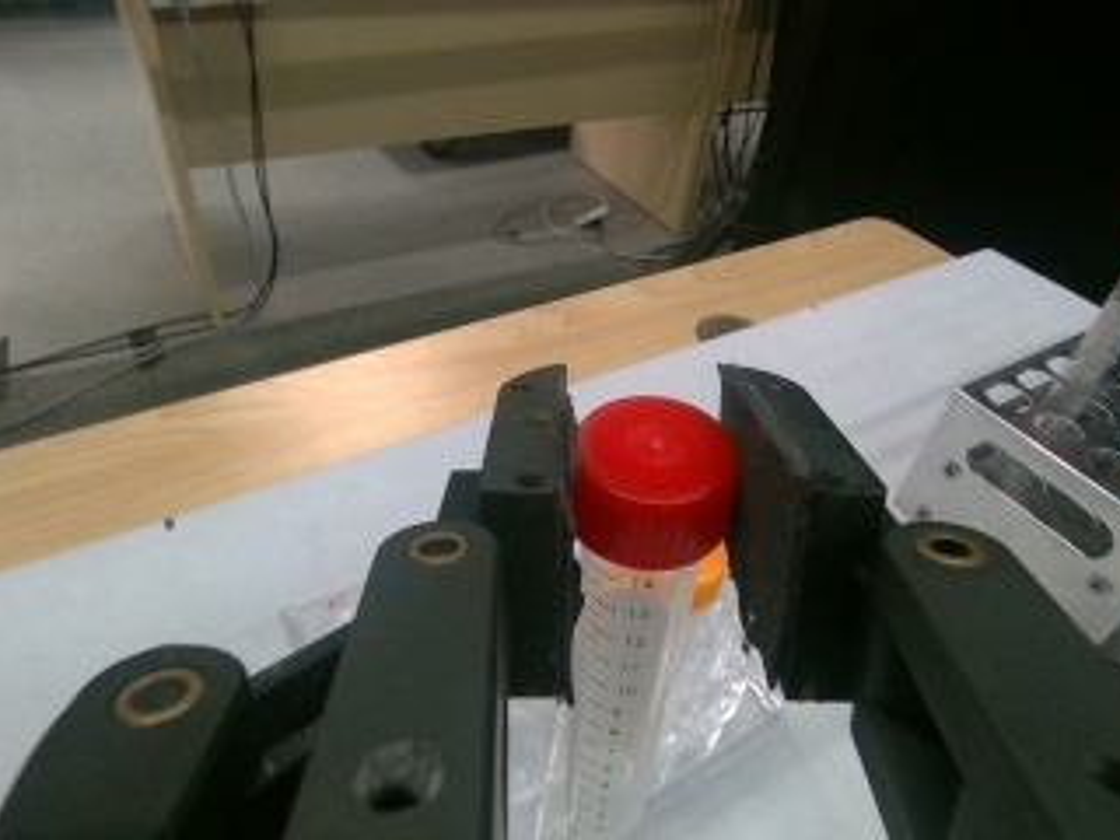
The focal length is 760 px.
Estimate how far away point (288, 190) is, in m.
2.043
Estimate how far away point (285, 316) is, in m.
1.602
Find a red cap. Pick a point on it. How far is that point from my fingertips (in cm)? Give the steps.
Where the fingertips would meet: pixel (633, 433), depth: about 11.2 cm
Red cap: pixel (656, 456), depth: about 9.2 cm
Forward = object depth - fingertip depth = 9.2 - 11.2 = -2.0 cm
Right of the fingertips: about 0.1 cm
Down from the fingertips: about 0.2 cm
Distance = sqrt(forward^2 + right^2 + down^2) = sqrt((-2.0)^2 + 0.1^2 + 0.2^2) = 2.0 cm
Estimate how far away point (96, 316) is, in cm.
156.3
